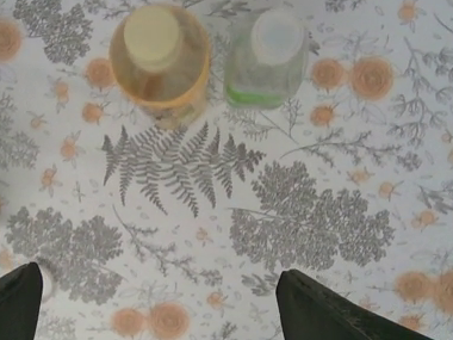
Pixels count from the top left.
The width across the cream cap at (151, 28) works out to 3.0 centimetres.
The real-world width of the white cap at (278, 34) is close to 3.2 centimetres.
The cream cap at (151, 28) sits 24.2 centimetres from the camera.
